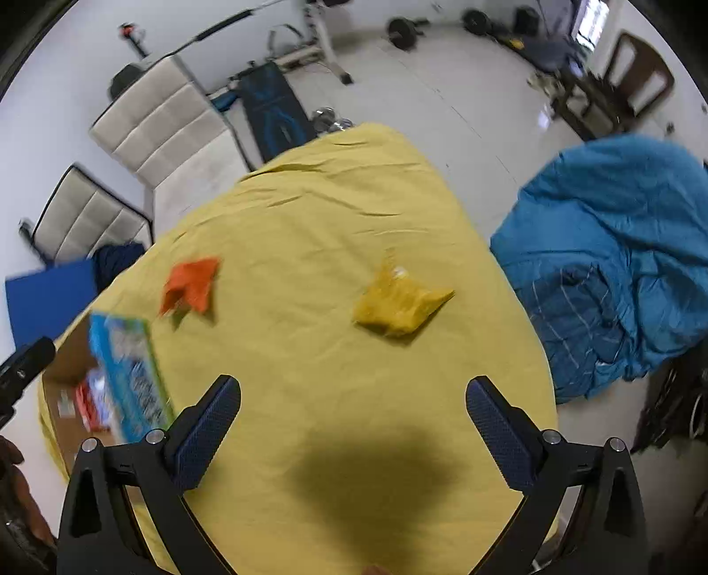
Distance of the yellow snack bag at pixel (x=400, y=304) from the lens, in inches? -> Approximately 9.8 in
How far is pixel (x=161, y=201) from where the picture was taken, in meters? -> Approximately 0.793 m
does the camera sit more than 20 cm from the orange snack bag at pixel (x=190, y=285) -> Yes
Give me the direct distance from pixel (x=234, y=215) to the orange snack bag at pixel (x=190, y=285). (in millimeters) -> Approximately 115 mm
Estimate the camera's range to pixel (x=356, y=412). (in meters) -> Approximately 0.269 m
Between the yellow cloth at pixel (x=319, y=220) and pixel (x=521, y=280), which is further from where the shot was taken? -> Pixel (x=521, y=280)
